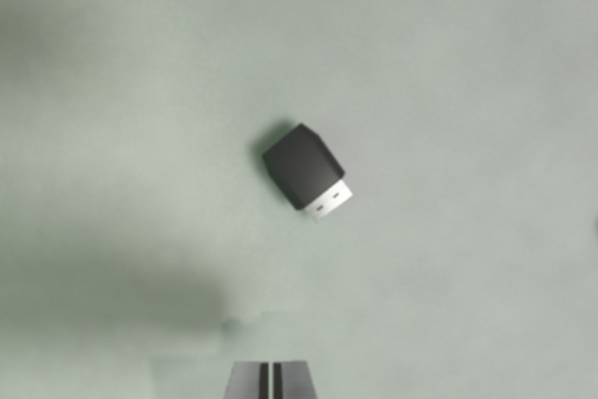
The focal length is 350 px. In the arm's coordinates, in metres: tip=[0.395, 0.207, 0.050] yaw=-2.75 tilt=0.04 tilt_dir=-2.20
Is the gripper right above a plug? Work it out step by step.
Plug: pixel (305, 172)
Where the gripper would land: (267, 322)
Offset right in the image ≈ 0.011 m
Offset up in the image ≈ 0.056 m
Image right, in the arm's axes = (cos(yaw), sin(yaw)) = (cos(-2.75), sin(-2.75)) = (-0.924, -0.382)
Image up, in the arm's axes = (-sin(yaw), cos(yaw)) = (0.382, -0.924)
Move = offset right × image right + offset up × image up = 0.011 × (-0.924, -0.382) + 0.056 × (0.382, -0.924) = (0.011, -0.056) m
New position = tip + move = (0.395, 0.207) + (0.011, -0.056) = (0.406, 0.151) m
Distance to move = √(0.011² + (-0.056)²) = 0.057 m
Lined up (within 0.02 m)? 0.057 ≥ 0.02, so no
